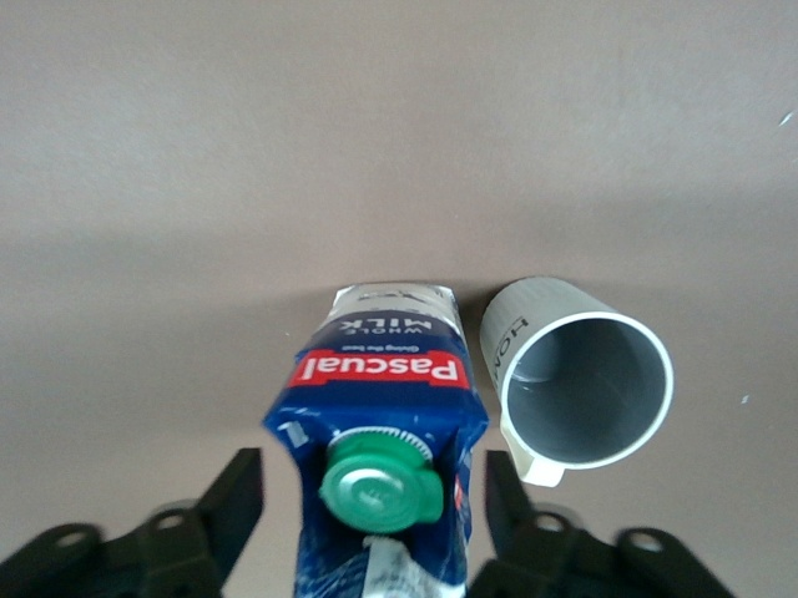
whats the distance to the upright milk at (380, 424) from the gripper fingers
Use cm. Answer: 4.2
